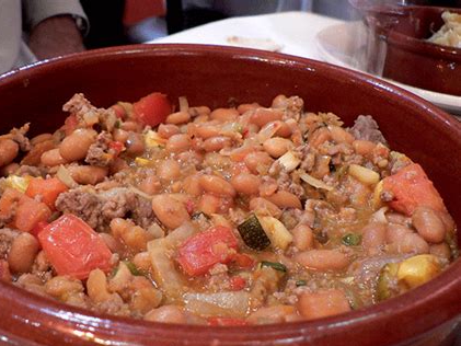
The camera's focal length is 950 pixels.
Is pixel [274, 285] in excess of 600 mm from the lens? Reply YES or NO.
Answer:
NO
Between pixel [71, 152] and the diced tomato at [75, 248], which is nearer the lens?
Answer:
the diced tomato at [75, 248]
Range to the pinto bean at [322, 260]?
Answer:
280 mm
